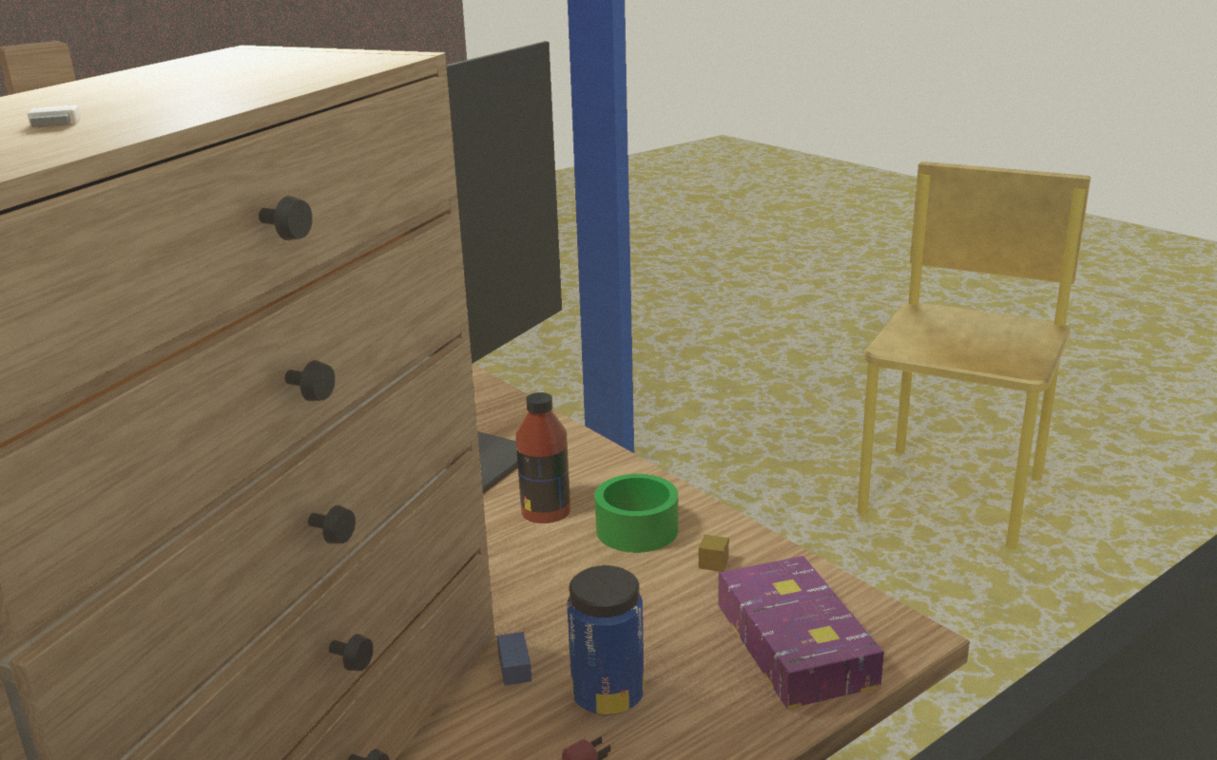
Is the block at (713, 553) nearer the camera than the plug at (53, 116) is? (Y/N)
N
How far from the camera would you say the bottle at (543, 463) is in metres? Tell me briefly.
Roughly 1.29 m.
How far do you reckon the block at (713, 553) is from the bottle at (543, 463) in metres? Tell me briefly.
Around 0.22 m, point to point.
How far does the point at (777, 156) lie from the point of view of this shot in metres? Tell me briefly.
It's roughly 6.64 m from the lens.
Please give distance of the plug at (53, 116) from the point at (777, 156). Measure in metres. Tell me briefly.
That's roughly 6.24 m.
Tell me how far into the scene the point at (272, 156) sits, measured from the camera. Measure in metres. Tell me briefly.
Its depth is about 0.70 m.
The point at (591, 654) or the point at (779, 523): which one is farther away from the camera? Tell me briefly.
I'd go with the point at (779, 523).
